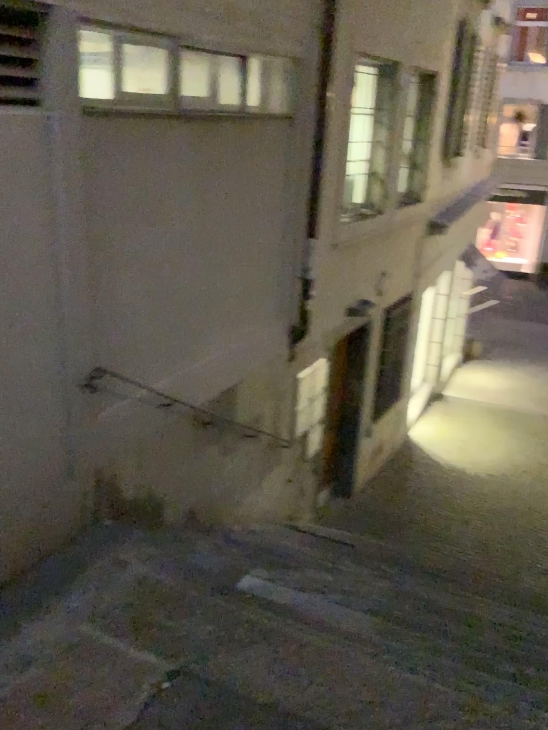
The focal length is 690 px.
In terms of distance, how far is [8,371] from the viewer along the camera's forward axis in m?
2.82

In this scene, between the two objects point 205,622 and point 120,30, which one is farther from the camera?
point 120,30

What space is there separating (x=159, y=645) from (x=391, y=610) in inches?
61.0

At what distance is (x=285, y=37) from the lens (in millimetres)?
4268

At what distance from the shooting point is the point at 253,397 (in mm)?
4886

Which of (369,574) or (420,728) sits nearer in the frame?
(420,728)

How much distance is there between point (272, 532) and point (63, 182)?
277 centimetres

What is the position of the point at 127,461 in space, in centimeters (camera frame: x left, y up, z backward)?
(79, -53, -370)

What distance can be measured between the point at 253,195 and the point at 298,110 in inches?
30.8

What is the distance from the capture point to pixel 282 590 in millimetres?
2852

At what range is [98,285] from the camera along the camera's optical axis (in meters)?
3.22

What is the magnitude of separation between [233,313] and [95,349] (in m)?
1.35

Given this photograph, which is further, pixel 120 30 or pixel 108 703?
pixel 120 30

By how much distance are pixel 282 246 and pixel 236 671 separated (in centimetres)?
356

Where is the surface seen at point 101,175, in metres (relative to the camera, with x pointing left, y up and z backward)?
(0.78, 0.86, -3.09)

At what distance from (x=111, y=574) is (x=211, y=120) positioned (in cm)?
245

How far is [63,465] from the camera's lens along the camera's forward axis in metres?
3.24

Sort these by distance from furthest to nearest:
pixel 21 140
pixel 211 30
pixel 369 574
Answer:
pixel 369 574
pixel 211 30
pixel 21 140

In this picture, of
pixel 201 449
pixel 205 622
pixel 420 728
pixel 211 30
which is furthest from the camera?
pixel 201 449

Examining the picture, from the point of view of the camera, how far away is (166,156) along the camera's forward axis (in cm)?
347

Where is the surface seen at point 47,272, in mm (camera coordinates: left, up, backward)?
(967, 396, -2906)

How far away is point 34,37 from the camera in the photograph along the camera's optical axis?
8.69 ft

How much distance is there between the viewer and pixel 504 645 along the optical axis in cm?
286
